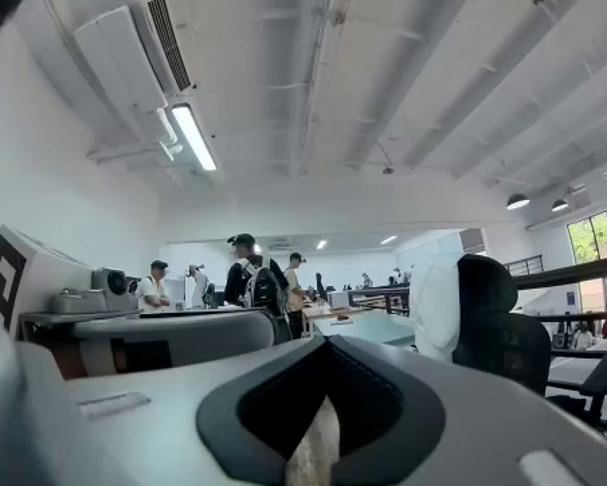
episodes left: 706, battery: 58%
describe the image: A wide-angle view from behind dark gripper jaws shows a bright white room with desks, a black mesh chair and several people standing in the background.
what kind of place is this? an indoor workshop or office space
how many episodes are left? 706 episodes
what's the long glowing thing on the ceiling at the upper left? It's a tube-style ceiling light.
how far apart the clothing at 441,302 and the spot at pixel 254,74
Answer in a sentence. A straight line from the clothing at 441,302 to the spot at pixel 254,74 would be 8.9 ft long.
